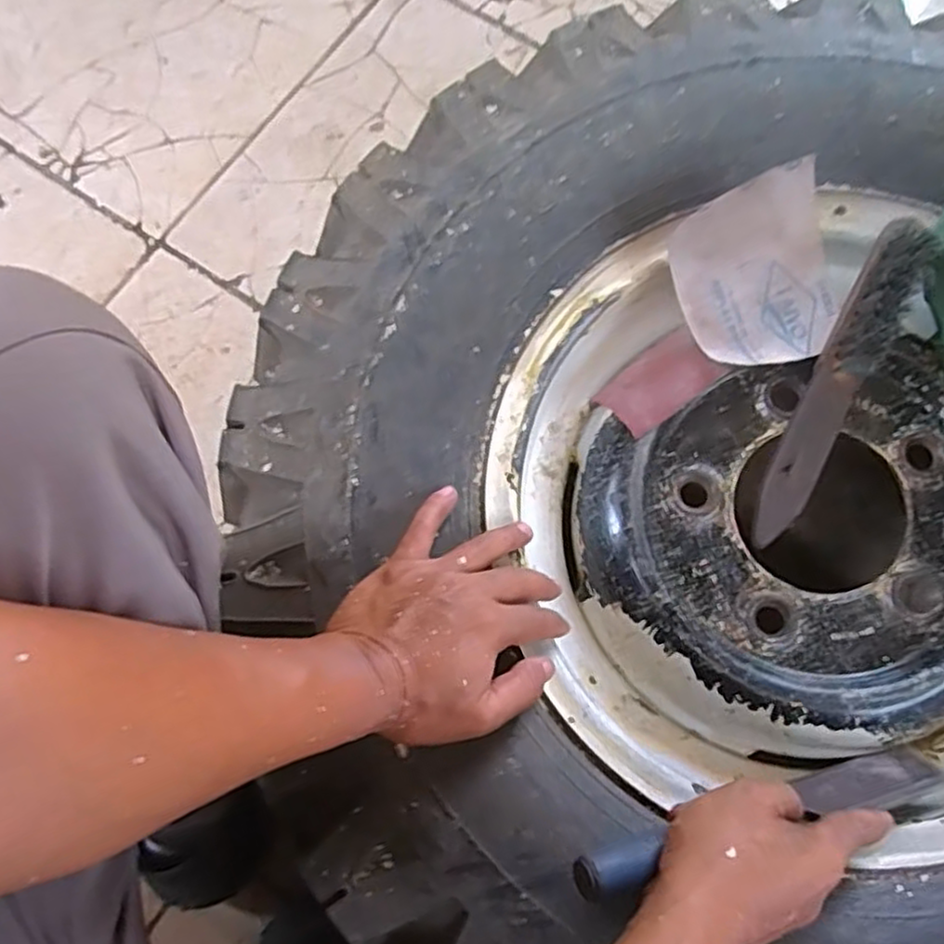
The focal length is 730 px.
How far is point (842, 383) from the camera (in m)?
0.458
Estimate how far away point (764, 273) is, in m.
0.467
